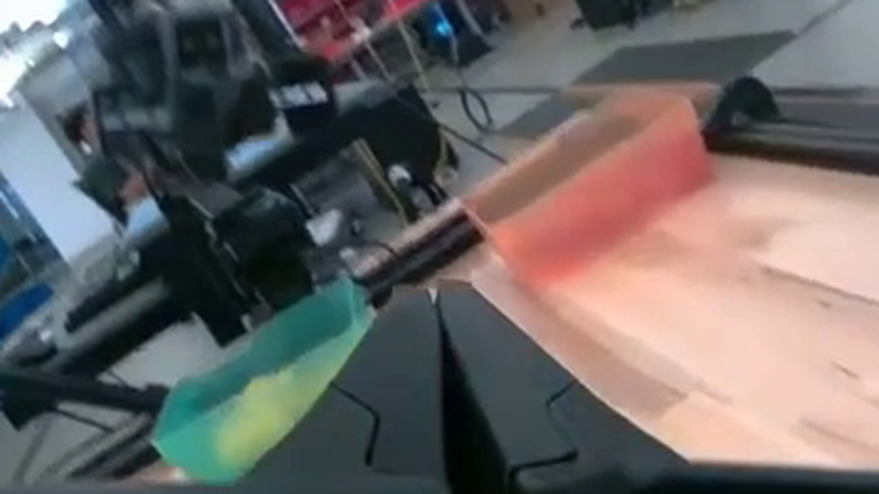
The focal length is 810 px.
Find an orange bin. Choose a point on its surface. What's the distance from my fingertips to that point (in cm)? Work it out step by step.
Where the fingertips would meet: at (418, 322), depth ~ 10.9 cm
Orange bin: at (620, 164), depth ~ 64.1 cm
Ahead = object depth - fingertip depth = 64.1 - 10.9 = 53.2 cm
Right of the fingertips ~ 21.3 cm
Down from the fingertips ~ -3.5 cm
Straight-line distance = sqrt(ahead**2 + right**2 + down**2) = sqrt(53.2**2 + 21.3**2 + (-3.5)**2) = 57.4 cm
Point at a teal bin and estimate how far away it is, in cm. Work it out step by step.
Position in the image: (230, 411)
Opposite edges: (172, 466), (358, 290)
Size in pixels = sqrt((358 - 172)**2 + (466 - 290)**2) = 256 px
True size ~ 21.1 cm
Distance = focal length * true size / size in pixels = 810 * 21.1 / 256 = 66.8 cm
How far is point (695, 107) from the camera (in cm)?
68.8
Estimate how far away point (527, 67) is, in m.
4.448
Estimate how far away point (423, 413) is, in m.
0.072
